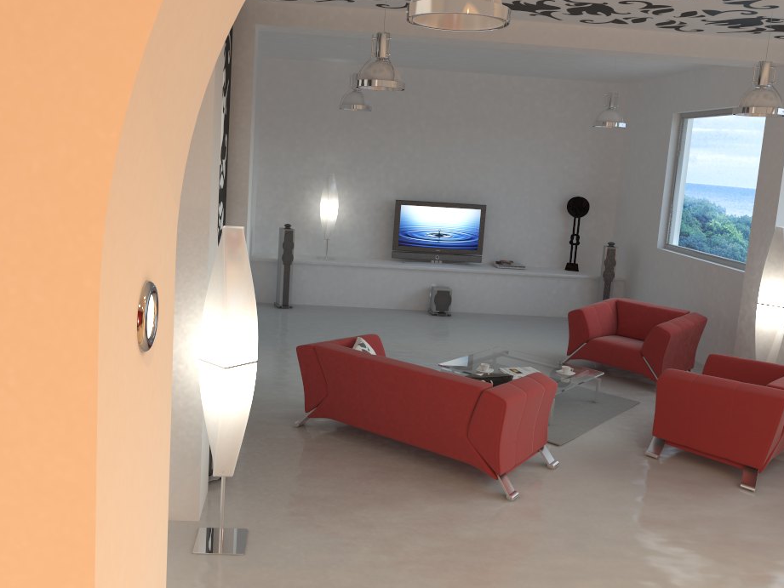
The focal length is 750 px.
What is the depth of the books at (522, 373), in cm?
691.2
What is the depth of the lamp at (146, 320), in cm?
109.9
